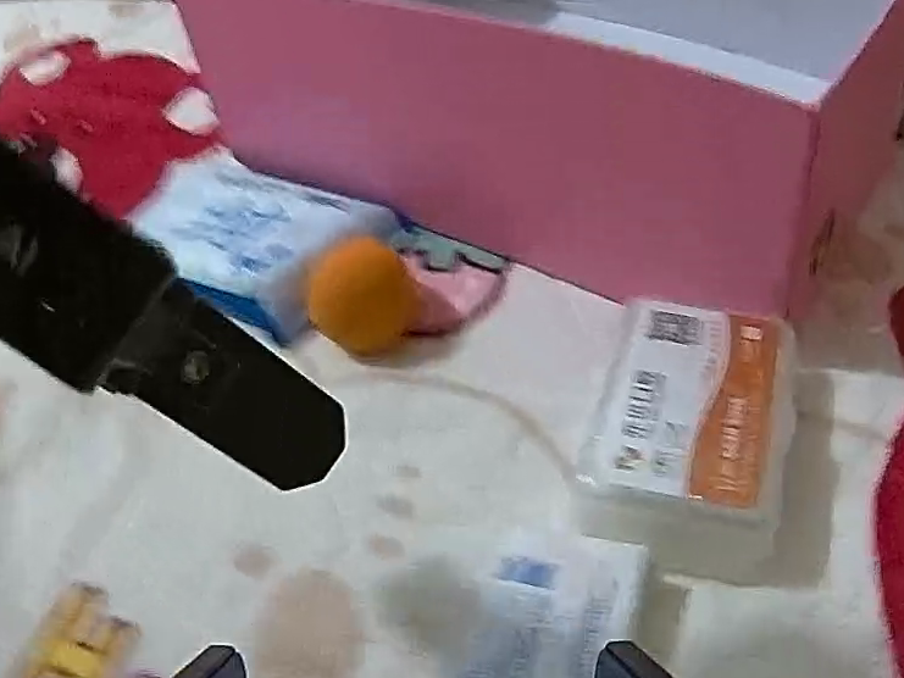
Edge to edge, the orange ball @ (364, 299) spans 4 centimeters.
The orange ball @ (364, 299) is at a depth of 32 centimeters.
